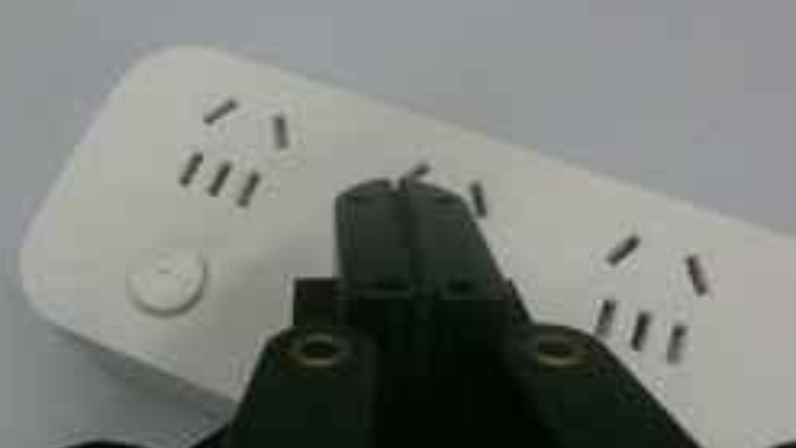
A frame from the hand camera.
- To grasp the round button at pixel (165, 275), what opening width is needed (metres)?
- The estimated width of the round button at pixel (165, 275) is 0.015 metres.
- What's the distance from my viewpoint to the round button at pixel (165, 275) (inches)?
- Measured from the camera, the round button at pixel (165, 275) is 5.1 inches away.
